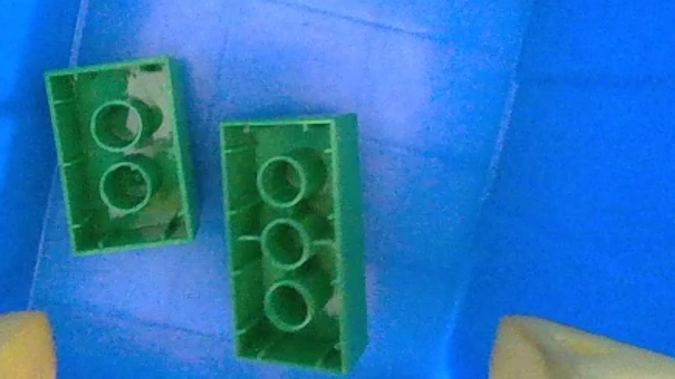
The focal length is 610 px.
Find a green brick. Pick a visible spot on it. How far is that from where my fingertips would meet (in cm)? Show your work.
Where the fingertips would meet: pixel (273, 342), depth ~ 9.4 cm
Green brick: pixel (290, 170), depth ~ 15.8 cm
Forward = object depth - fingertip depth = 15.8 - 9.4 = 6.4 cm
Right of the fingertips ~ 0.5 cm
Down from the fingertips ~ -2.2 cm
Distance = sqrt(forward**2 + right**2 + down**2) = sqrt(6.4**2 + 0.5**2 + (-2.2)**2) = 6.8 cm
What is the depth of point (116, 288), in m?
0.179
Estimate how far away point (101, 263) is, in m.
0.179
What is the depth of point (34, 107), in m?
0.157
